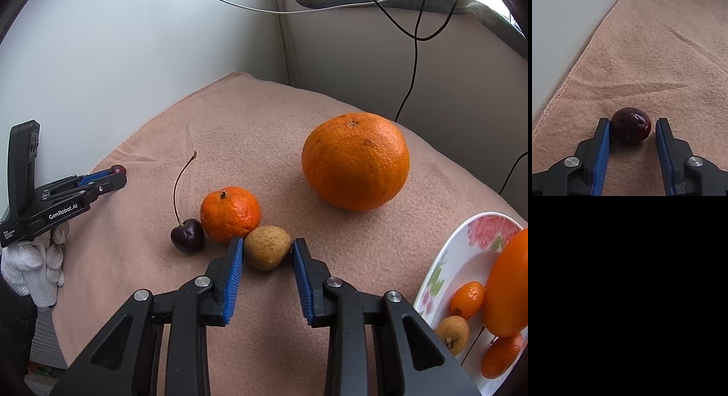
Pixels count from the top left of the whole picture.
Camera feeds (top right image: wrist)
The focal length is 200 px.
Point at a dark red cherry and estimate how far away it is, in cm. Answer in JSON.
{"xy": [630, 125], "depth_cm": 10.8}
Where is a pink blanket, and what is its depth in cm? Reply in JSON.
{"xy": [702, 68], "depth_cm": 16.6}
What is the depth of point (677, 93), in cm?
14.6
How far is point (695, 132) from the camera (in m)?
0.126
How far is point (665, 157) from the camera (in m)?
0.079
